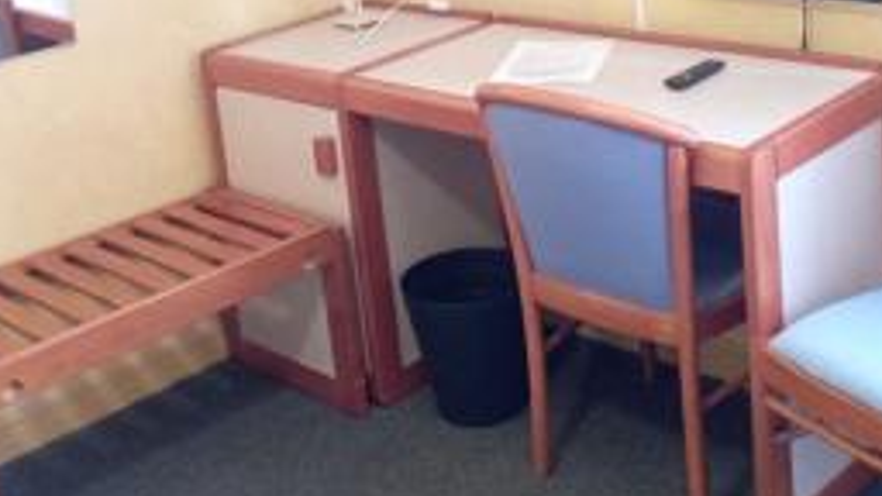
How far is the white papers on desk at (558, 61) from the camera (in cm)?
277.1
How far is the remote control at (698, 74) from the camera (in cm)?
257.0
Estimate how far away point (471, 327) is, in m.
2.86
